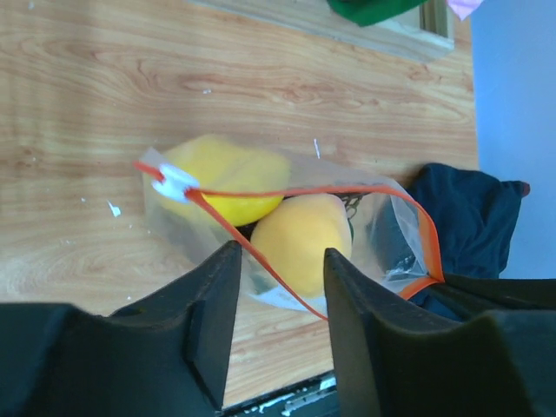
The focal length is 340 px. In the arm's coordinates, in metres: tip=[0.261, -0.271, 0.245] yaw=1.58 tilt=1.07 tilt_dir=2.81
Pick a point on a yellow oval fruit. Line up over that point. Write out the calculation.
Yellow oval fruit: at (307, 225)
Going straight down, the gripper lands at: (167, 247)
Gap right in the image ≈ 0.058 m
Gap up in the image ≈ 0.017 m
Image right, in the arm's axes = (cos(yaw), sin(yaw)) = (cos(1.58), sin(1.58)) = (-0.009, 1.000)
Image up, in the arm's axes = (-sin(yaw), cos(yaw)) = (-1.000, -0.009)
Move = gap right × image right + gap up × image up = 0.058 × (-0.009, 1.000) + 0.017 × (-1.000, -0.009) = (-0.018, 0.058) m
Goal = tip + move = (0.261, -0.271) + (-0.018, 0.058) = (0.243, -0.213) m
Distance to move = √((-0.018)² + 0.058²) = 0.061 m
Lined up before the move (within 0.02 m)? 0.061 ≥ 0.02, so no
